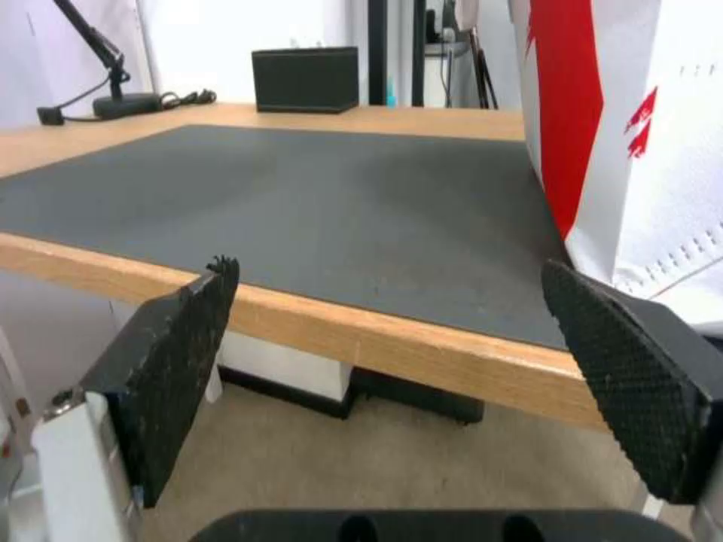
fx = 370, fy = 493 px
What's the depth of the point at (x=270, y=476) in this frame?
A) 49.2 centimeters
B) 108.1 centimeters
B)
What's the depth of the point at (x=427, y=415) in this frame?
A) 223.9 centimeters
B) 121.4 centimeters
B)
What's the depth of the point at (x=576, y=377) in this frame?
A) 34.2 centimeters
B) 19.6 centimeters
B)
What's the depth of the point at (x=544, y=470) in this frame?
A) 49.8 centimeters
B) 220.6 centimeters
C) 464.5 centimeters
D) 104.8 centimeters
D)
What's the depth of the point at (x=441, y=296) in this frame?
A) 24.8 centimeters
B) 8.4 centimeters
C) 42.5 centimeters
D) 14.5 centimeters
A)
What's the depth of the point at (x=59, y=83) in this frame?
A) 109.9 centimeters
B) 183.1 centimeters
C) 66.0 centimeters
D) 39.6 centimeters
A)
